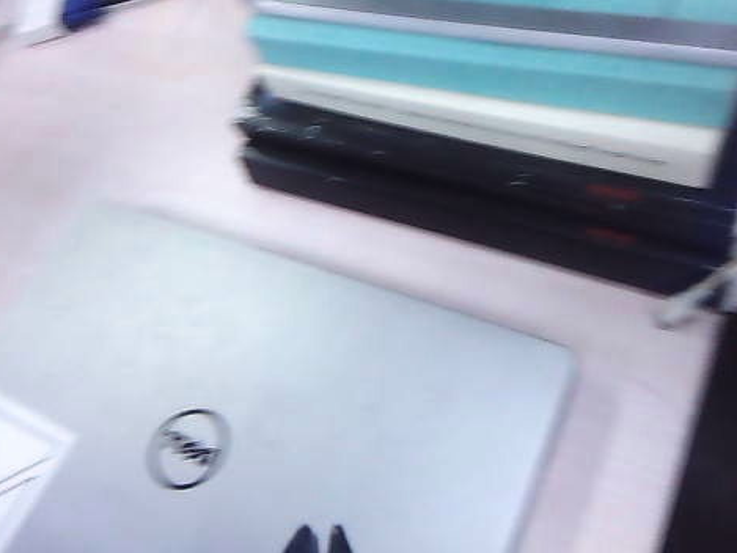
<question>At what distance from the camera does the surface at 189,330 appear (inches)?</question>
<answer>about 15.9 inches</answer>
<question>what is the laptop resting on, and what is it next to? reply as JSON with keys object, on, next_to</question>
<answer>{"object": "laptop", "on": "pale table-like surface", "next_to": "stack of teal, white and black items"}</answer>
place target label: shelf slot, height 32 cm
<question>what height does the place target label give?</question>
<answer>The label gives a height of 32 cm.</answer>
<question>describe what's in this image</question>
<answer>A blurry view of a closed silver Dell laptop on a pale surface, with a stack of teal, white and black book- or binder-like items behind it and a bit of paper at the lower left.</answer>
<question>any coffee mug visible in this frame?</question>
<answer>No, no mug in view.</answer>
